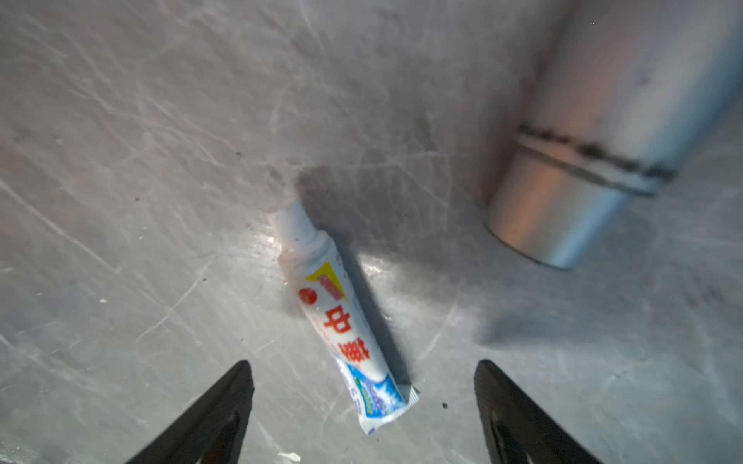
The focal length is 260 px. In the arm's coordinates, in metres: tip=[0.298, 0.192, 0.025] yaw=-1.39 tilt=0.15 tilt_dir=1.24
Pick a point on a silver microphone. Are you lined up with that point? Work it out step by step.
Silver microphone: pixel (582, 161)
Where the gripper would land: (365, 370)
Offset right in the image ≈ 0.044 m
Offset up in the image ≈ 0.075 m
Image right, in the arm's axes = (cos(yaw), sin(yaw)) = (cos(-1.39), sin(-1.39)) = (0.180, -0.984)
Image up, in the arm's axes = (-sin(yaw), cos(yaw)) = (0.984, 0.180)
Move = offset right * image right + offset up * image up = 0.044 * (0.180, -0.984) + 0.075 * (0.984, 0.180) = (0.082, -0.030) m
Goal = tip + move = (0.298, 0.192) + (0.082, -0.030) = (0.380, 0.162) m
Length of the move = sqrt(0.082^2 + (-0.030)^2) = 0.087 m
Lined up (within 0.02 m)? 0.087 >= 0.02, so no
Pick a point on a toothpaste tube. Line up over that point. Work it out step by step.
Toothpaste tube: pixel (341, 317)
Where the gripper would land: (365, 370)
Offset right in the image ≈ -0.009 m
Offset up in the image ≈ 0.023 m
Image right, in the arm's axes = (cos(yaw), sin(yaw)) = (cos(-1.39), sin(-1.39)) = (0.180, -0.984)
Image up, in the arm's axes = (-sin(yaw), cos(yaw)) = (0.984, 0.180)
Move = offset right * image right + offset up * image up = -0.009 * (0.180, -0.984) + 0.023 * (0.984, 0.180) = (0.021, 0.013) m
Goal = tip + move = (0.298, 0.192) + (0.021, 0.013) = (0.319, 0.205) m
Length of the move = sqrt(0.021^2 + 0.013^2) = 0.025 m
Lined up to begin with (within 0.02 m)? 0.025 >= 0.02, so no
